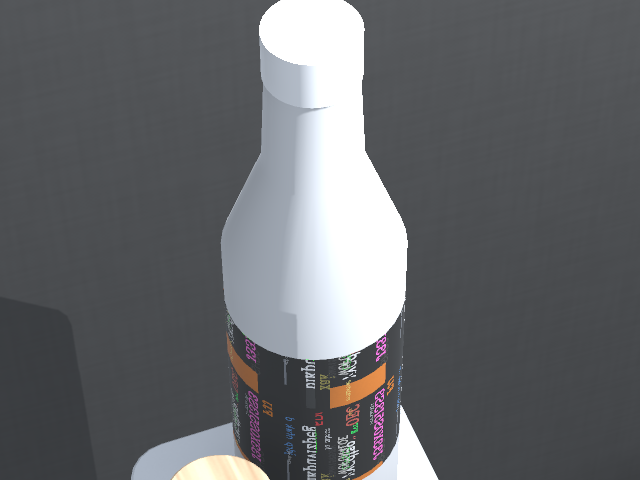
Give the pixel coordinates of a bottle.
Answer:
(314,265)

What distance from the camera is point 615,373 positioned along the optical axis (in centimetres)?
93.0

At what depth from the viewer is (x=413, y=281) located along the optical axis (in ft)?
2.705

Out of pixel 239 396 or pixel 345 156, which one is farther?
pixel 239 396

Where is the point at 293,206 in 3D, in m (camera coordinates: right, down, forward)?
(-0.008, -0.010, 0.590)

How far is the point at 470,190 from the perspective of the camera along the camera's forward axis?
792 millimetres

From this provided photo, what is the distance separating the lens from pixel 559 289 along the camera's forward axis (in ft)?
2.834

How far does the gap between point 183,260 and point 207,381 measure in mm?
82

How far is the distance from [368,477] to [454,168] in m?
0.149

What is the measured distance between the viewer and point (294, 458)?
66.9 centimetres

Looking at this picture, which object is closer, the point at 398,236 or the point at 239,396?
the point at 398,236

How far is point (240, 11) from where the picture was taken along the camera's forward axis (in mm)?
678

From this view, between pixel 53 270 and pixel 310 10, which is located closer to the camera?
pixel 310 10

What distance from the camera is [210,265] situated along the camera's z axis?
2.536 feet

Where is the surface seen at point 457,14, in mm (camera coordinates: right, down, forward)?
(50, -83, 715)

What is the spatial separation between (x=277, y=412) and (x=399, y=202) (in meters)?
0.157

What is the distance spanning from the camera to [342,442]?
66.2 centimetres

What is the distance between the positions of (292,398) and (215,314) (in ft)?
0.523
